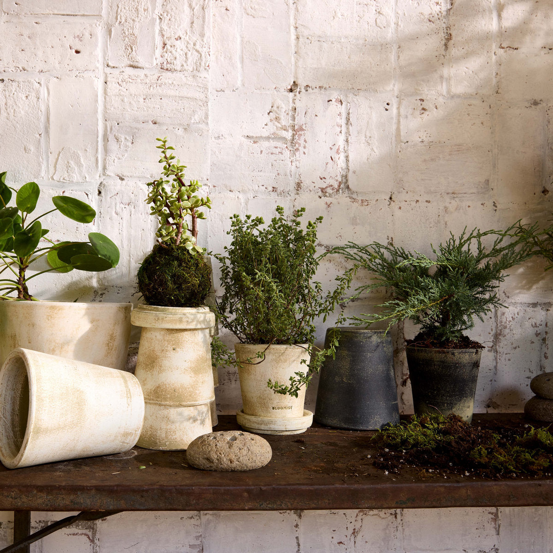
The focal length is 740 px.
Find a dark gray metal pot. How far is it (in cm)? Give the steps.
Position in the image: (358, 382)
Endpoints: (350, 428), (366, 330)
Span in the image = √((366 - 350)² + (428 - 330)²) = 99 px
Real span ≈ 16.9 cm
Distance from the camera = focal length × real span / span in the image = 740 × 16.9 / 99 = 126.3 cm
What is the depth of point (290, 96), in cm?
141.4
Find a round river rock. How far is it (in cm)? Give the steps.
Position in the image: (229, 451)
Endpoints: (186, 452), (271, 450)
Span in the image = √((271 - 186)² + (452 - 450)²) = 85 px
Real span ≈ 12.2 cm
Distance from the camera = focal length × real span / span in the image = 740 × 12.2 / 85 = 106.2 cm
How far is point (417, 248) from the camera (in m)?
1.420
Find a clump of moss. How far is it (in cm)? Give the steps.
Position in the image: (173, 277)
Endpoints: (138, 271), (210, 284)
Span in the image = √((210 - 138)² + (284 - 271)²) = 73 px
Real span ≈ 11.8 cm
Distance from the camera = focal length × real span / span in the image = 740 × 11.8 / 73 = 119.6 cm
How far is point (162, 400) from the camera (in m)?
1.148
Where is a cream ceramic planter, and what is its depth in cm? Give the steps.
Position in the image: (174, 374)
Endpoints: (174, 308), (175, 448)
Span in the image = √((175 - 174)² + (448 - 308)²) = 140 px
Real span ≈ 22.0 cm
Distance from the camera = focal length × real span / span in the image = 740 × 22.0 / 140 = 116.3 cm
